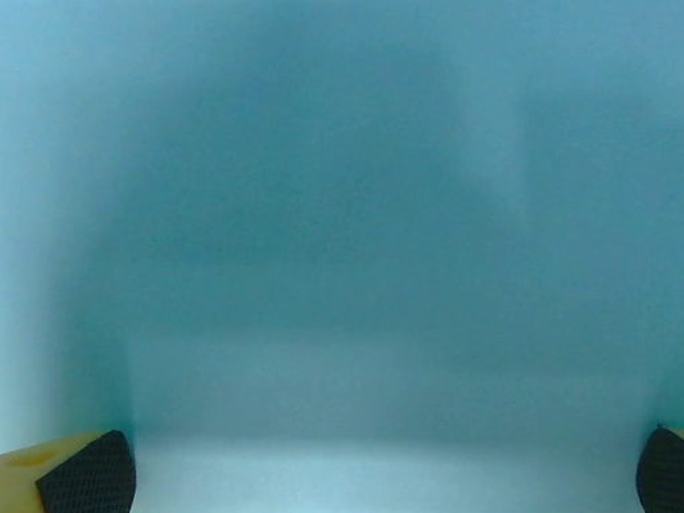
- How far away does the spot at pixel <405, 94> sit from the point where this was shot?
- roughly 8.7 cm
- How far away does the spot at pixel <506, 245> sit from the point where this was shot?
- roughly 8.8 cm
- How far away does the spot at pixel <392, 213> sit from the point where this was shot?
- roughly 8.9 cm
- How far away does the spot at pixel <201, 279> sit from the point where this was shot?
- roughly 9.3 cm
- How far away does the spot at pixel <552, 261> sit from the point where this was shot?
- roughly 8.7 cm
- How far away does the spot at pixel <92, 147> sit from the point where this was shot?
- roughly 9.3 cm
